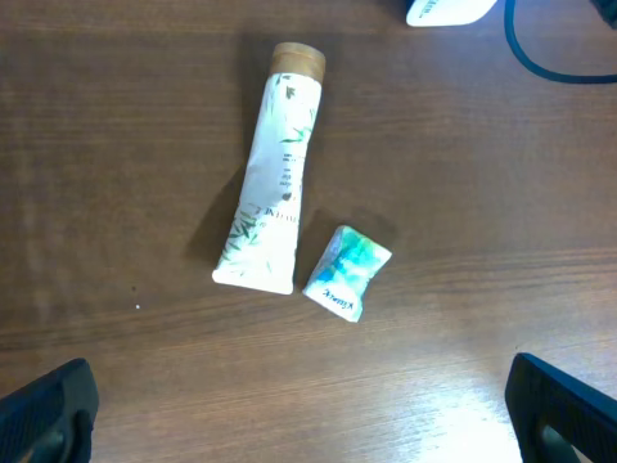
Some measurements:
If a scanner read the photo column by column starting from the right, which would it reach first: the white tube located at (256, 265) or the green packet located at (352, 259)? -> The green packet.
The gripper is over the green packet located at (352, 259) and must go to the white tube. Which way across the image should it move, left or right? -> Left.
